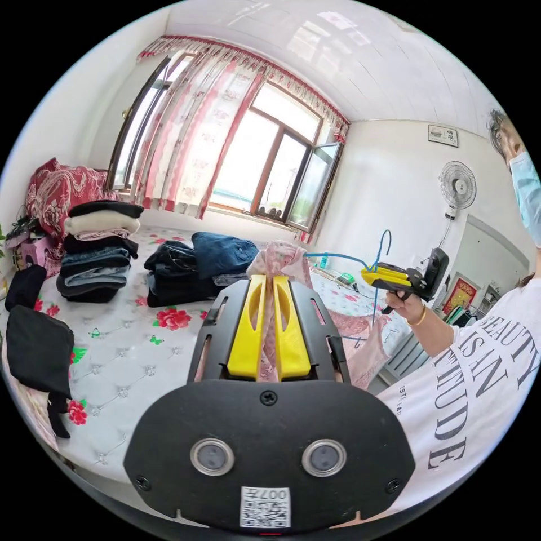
### Which has the larger distance to the camera, the surface at x=328, y=200 or the surface at x=172, y=170?
A) the surface at x=328, y=200
B) the surface at x=172, y=170
A

### Compute the norm of the vector from the surface at x=146, y=255 to the surface at x=133, y=326.
A) 1.46 m
B) 0.72 m
C) 1.02 m
B

### what is distance between the surface at x=235, y=198 and the surface at x=408, y=261
A) 1.06 m
B) 8.64 m
C) 2.14 m
D) 4.30 m
C

### ok so the surface at x=203, y=182 and the surface at x=235, y=198, which one is further away from the camera in this shot
A) the surface at x=235, y=198
B) the surface at x=203, y=182
A

### whether the surface at x=146, y=255 is farther from the viewer than the surface at x=133, y=326
A) Yes
B) No
A

### At what distance from the camera does the surface at x=408, y=261 appear?
A) 0.66 m
B) 0.34 m
C) 1.26 m
D) 2.43 m
C

### Report the point-to-point distance between the surface at x=328, y=200 and the surface at x=203, y=182.
A) 2.59 m
B) 1.59 m
C) 4.20 m
B

